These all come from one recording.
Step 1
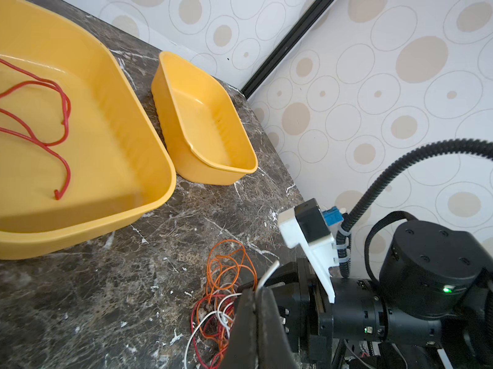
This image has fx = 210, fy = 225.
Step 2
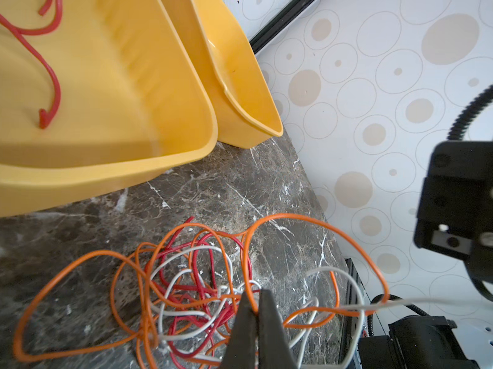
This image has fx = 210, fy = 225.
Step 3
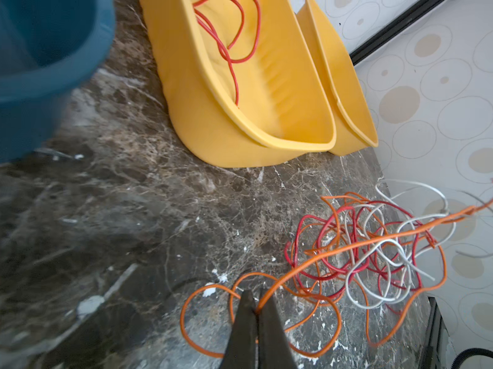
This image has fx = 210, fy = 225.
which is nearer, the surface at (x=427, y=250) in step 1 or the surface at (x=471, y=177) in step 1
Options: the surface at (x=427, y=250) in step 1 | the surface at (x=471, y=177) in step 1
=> the surface at (x=427, y=250) in step 1
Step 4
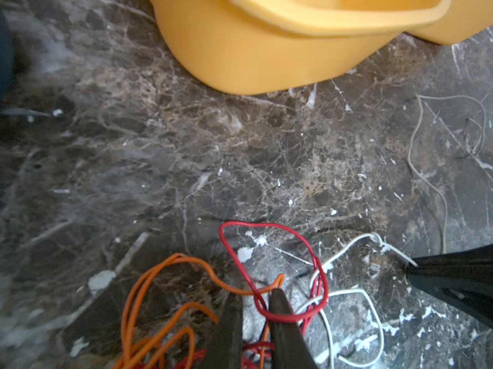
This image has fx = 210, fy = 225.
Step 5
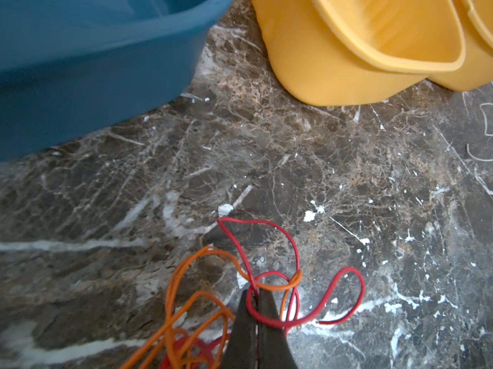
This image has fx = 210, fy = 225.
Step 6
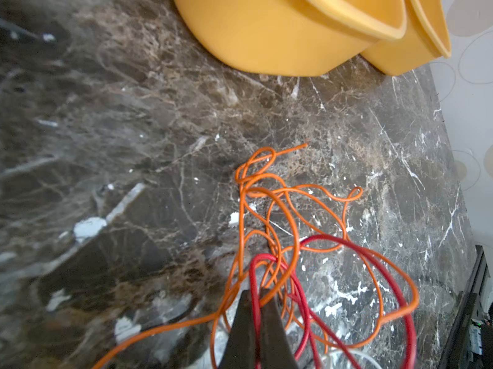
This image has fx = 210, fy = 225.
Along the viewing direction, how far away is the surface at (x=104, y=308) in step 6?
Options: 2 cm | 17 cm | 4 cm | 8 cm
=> 8 cm
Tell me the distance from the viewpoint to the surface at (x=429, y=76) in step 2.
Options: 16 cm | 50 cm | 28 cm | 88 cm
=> 50 cm
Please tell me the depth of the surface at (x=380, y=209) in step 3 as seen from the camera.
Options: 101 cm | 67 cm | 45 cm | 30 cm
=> 45 cm
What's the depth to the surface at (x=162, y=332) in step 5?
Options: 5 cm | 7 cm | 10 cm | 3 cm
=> 10 cm
